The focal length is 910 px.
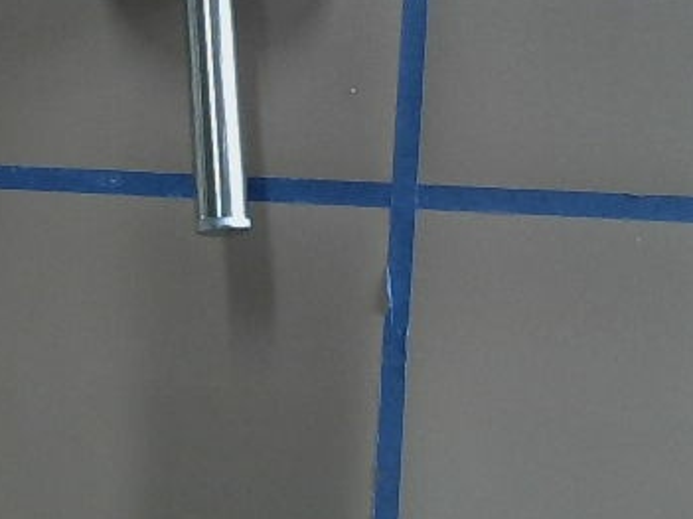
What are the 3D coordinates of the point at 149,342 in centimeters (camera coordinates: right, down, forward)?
(-7.9, 3.3, 37.2)

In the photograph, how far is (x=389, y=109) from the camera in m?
0.358

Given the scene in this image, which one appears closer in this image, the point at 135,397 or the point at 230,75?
the point at 230,75

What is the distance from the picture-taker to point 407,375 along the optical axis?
0.359 m

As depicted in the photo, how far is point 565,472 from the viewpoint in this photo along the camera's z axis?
352mm

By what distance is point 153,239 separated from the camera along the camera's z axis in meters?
0.372

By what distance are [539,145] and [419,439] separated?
12.4cm

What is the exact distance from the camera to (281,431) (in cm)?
36.6

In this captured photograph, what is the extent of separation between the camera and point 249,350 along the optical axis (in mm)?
367

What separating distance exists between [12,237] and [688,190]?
270 millimetres

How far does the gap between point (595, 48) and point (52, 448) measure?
0.883 ft

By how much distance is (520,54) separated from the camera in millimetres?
352

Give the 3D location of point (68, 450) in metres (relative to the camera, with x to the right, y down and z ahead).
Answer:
(-0.112, 0.077, 0.377)

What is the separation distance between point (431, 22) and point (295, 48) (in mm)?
55

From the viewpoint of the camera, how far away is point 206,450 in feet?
1.213

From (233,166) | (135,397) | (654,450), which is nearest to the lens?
(233,166)

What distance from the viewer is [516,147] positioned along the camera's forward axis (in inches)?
13.88

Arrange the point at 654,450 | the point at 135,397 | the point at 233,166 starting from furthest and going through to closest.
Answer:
the point at 135,397 → the point at 654,450 → the point at 233,166

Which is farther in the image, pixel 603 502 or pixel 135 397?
pixel 135 397

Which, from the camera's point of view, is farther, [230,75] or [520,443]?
[520,443]

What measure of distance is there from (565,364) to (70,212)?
207 mm

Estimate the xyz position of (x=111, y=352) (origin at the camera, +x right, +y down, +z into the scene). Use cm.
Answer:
(-9.5, 3.7, 37.4)

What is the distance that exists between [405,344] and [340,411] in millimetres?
37
